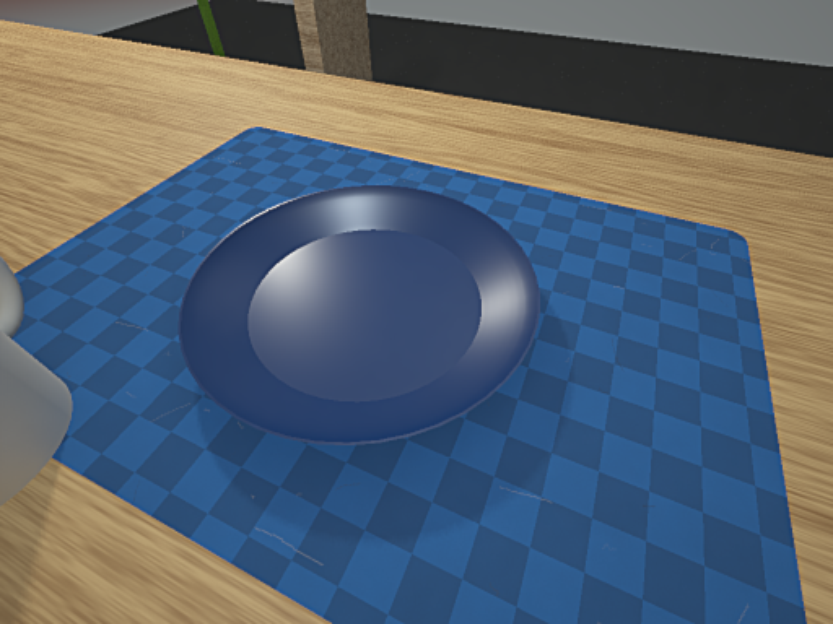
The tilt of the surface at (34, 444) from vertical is 0 deg.
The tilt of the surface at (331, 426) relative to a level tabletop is 32 deg.
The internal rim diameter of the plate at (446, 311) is 20.9 cm.
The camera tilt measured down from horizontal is 48 deg.
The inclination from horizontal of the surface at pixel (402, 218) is 29 deg.
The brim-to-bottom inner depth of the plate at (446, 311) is 1.9 cm.
